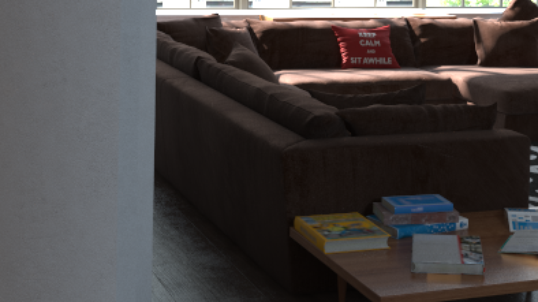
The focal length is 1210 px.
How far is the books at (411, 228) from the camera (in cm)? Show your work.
Opposite edges: (371, 220), (468, 222)
Actual span ≈ 35.6 cm
Span in pixels = √((468 − 371)² + (222 − 220)²) = 97 px
Depth = focal length × actual span ÷ span in pixels = 1210 × 35.6 ÷ 97 = 444.1 cm
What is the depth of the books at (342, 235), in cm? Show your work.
Opposite edges: (302, 237), (386, 231)
Actual span ≈ 29.6 cm
Span in pixels = √((386 − 302)² + (237 − 231)²) = 84 px
Depth = focal length × actual span ÷ span in pixels = 1210 × 29.6 ÷ 84 = 426.4 cm
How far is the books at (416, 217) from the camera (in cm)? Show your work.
Opposite edges: (372, 209), (457, 221)
Actual span ≈ 31.4 cm
Span in pixels = √((457 − 372)² + (221 − 209)²) = 86 px
Depth = focal length × actual span ÷ span in pixels = 1210 × 31.4 ÷ 86 = 441.8 cm
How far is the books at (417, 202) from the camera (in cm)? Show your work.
Opposite edges: (384, 206), (452, 203)
Actual span ≈ 24.9 cm
Span in pixels = √((452 − 384)² + (206 − 203)²) = 68 px
Depth = focal length × actual span ÷ span in pixels = 1210 × 24.9 ÷ 68 = 443.1 cm
